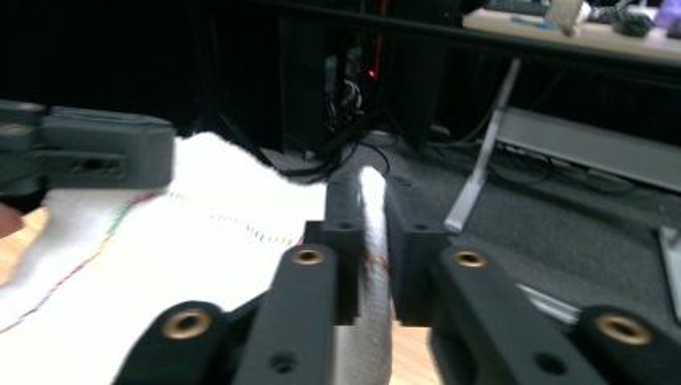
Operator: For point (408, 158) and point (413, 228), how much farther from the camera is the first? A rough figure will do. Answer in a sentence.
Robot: It's 171 cm deeper.
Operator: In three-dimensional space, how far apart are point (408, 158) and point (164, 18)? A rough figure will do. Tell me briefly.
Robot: Around 120 cm.
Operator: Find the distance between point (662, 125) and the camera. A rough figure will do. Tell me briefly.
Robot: Looks like 144 cm.
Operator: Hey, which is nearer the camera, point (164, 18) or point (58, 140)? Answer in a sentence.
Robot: Point (58, 140) is nearer.
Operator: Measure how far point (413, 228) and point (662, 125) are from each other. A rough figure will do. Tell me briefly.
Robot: Roughly 191 cm in a straight line.
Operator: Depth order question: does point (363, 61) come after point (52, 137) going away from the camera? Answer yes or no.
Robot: yes
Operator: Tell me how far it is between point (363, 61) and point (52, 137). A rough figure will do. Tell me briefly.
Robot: roughly 184 cm
